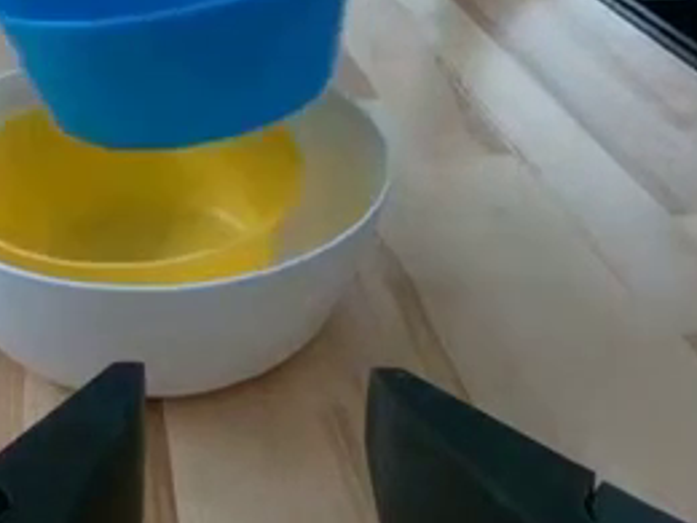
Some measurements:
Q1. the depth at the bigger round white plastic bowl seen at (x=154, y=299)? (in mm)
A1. 236 millimetres

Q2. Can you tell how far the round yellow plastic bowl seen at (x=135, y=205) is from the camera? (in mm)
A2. 350 millimetres

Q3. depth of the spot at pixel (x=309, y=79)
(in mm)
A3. 263 millimetres

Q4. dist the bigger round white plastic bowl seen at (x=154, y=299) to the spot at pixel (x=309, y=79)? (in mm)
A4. 82 millimetres

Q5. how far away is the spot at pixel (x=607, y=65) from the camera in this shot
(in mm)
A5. 520 millimetres

